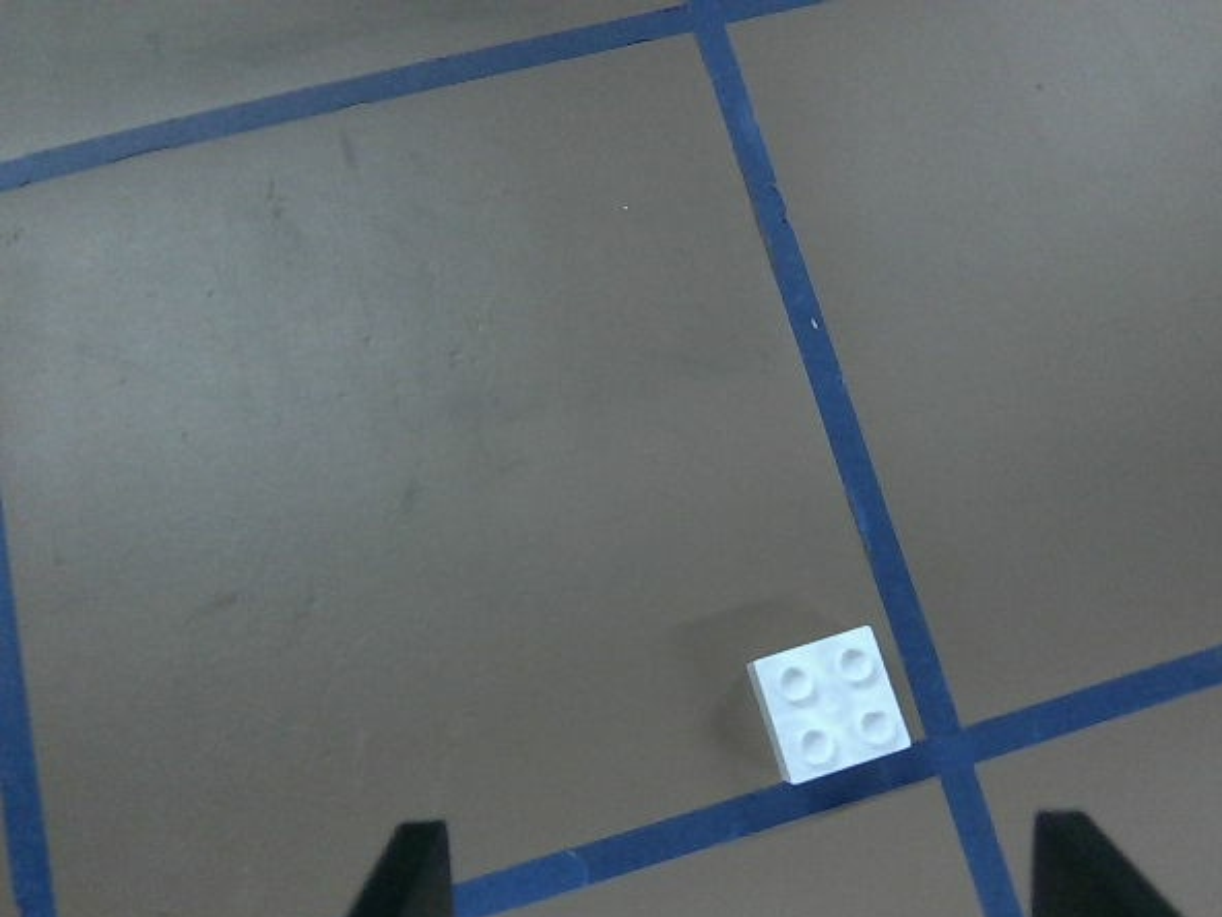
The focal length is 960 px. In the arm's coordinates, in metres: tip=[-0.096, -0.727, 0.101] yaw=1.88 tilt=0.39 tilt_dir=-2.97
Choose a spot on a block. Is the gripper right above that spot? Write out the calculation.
Block: pixel (828, 701)
Going straight down, the gripper lands at: (691, 814)
Error right in the image ≈ 0.033 m
Error up in the image ≈ 0.028 m
Image right, in the arm's axes = (cos(yaw), sin(yaw)) = (cos(1.88), sin(1.88)) = (-0.304, 0.953)
Image up, in the arm's axes = (-sin(yaw), cos(yaw)) = (-0.953, -0.304)
Move = error right × image right + error up × image up = 0.033 × (-0.304, 0.953) + 0.028 × (-0.953, -0.304) = (-0.037, 0.023) m
Target = tip + move = (-0.096, -0.727) + (-0.037, 0.023) = (-0.133, -0.704) m
Distance to move = √((-0.037)² + 0.023²) = 0.044 m
Lined up (within 0.02 m)? 0.044 ≥ 0.02, so no
